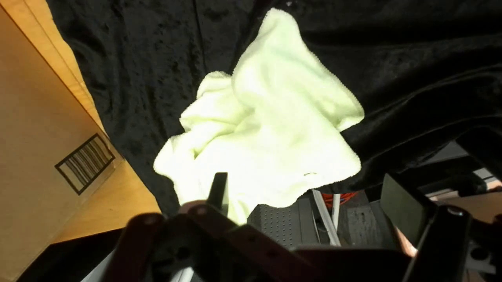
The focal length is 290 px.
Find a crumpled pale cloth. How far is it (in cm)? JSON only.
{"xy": [274, 118], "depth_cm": 28.2}
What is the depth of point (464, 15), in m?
0.26
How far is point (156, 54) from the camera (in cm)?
30.7
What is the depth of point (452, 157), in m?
0.32
